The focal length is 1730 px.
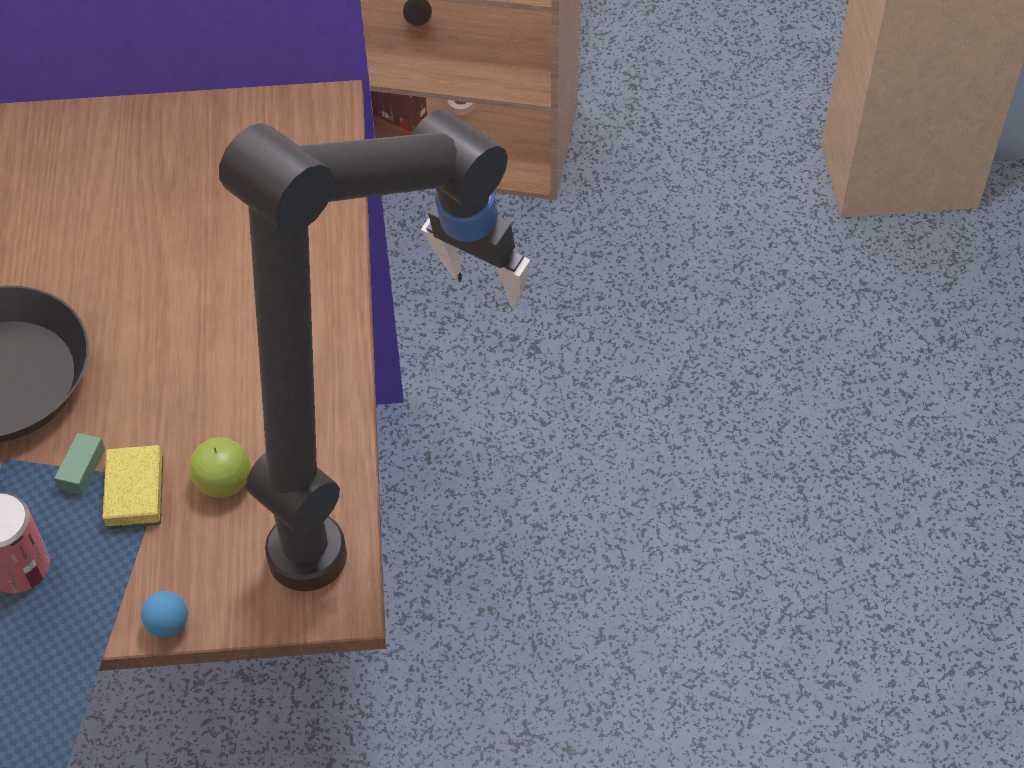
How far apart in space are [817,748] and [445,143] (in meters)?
1.445

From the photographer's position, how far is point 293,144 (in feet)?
5.113

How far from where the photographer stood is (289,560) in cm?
200.1

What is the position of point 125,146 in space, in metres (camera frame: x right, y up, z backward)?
(-0.545, 0.335, -2.442)

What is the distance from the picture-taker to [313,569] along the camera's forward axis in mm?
1993

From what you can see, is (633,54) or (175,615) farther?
(633,54)

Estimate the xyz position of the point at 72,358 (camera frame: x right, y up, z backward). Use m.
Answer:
(-0.563, 0.033, -2.216)

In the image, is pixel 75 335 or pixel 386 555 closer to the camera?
pixel 75 335

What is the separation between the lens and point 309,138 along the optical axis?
8.026 feet

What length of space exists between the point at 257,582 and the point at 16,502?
289 millimetres

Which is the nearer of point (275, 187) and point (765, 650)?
point (275, 187)

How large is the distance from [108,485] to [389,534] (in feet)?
3.214

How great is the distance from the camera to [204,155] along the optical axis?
2429mm

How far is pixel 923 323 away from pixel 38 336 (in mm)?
1727

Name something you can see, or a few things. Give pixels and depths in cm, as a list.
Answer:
- sponge (133, 487): 207.1 cm

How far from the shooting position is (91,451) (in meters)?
2.105

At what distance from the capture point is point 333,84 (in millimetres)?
2510

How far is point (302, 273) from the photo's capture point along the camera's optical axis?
1.639 m
